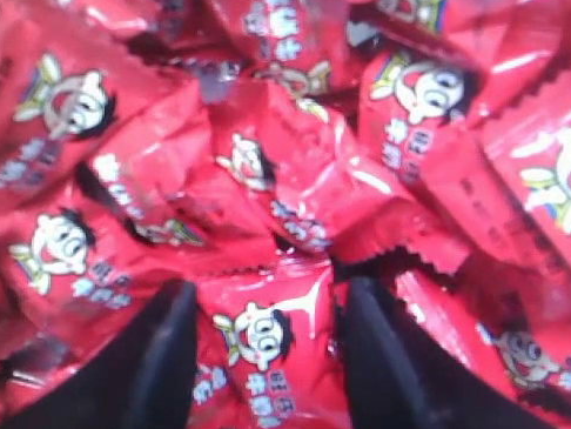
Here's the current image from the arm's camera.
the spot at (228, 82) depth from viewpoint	3.8in
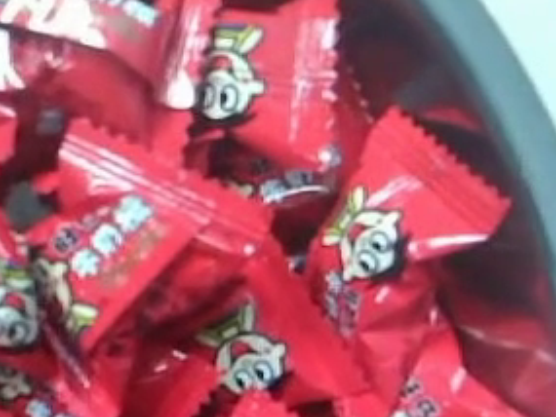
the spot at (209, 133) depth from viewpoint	5.7in
